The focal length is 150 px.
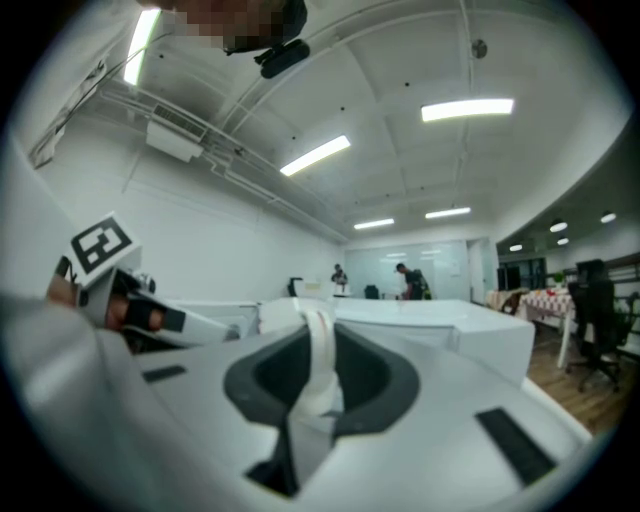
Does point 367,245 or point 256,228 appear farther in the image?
point 367,245

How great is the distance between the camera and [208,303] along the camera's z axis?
214mm

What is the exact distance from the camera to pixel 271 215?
3.657 metres

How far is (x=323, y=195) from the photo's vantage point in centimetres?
463.9

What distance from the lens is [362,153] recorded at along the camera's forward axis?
2.884 m

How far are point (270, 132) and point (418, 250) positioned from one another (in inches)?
204.55

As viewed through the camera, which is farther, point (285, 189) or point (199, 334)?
point (285, 189)

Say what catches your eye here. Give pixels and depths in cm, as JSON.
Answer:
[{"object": "handle", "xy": [318, 371], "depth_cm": 9.4}]

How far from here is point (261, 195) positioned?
3082 mm

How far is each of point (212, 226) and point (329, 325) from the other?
3.260 m

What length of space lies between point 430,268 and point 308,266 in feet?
12.516

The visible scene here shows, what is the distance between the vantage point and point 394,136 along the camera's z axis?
7.623 feet

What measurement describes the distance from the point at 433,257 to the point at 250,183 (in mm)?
5385

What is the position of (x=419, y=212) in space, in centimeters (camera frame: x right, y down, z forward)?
(338.1, -139.7, 470.3)

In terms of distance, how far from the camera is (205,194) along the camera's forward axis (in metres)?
2.421

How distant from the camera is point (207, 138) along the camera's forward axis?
183.7 cm

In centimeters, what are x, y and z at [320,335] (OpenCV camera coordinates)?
(-0.2, 5.8, 9.7)

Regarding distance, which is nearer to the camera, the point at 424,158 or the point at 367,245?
the point at 424,158
